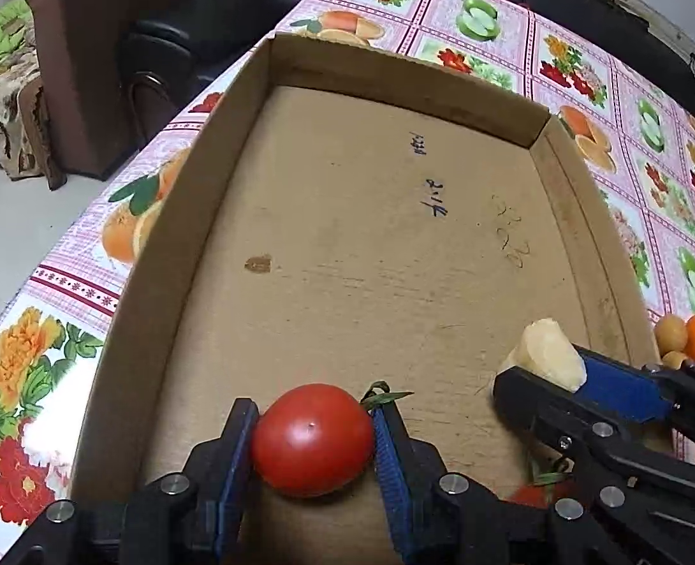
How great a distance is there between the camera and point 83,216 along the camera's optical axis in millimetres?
167

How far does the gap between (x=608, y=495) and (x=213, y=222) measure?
0.174 m

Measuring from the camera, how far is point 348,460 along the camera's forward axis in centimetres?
9.8

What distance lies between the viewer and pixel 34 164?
1112 millimetres

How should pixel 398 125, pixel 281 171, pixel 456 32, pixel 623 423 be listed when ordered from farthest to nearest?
pixel 456 32, pixel 398 125, pixel 281 171, pixel 623 423

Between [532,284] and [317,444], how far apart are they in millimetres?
143

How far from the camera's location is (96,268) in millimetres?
147

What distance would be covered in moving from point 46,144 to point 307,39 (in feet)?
4.346

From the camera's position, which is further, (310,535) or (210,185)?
(210,185)

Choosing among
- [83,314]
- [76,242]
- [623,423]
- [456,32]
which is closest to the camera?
[623,423]

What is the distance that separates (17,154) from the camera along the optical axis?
106.7cm

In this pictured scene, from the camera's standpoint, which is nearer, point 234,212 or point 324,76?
point 234,212

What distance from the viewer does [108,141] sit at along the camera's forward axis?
3.633 feet

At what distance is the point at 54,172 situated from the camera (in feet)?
3.616

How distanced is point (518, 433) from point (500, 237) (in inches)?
4.05

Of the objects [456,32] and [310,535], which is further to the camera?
[456,32]

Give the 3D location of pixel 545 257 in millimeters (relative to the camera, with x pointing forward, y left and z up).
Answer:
(200, -111, 15)

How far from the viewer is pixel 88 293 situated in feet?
0.456

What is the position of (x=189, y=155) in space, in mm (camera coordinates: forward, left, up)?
(140, 61, 50)

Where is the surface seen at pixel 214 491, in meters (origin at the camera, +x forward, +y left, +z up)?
(0.071, 0.027, -0.044)

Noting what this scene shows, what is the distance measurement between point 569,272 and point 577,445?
0.131 m

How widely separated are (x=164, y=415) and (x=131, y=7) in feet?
4.279

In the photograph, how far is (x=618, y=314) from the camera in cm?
16.3
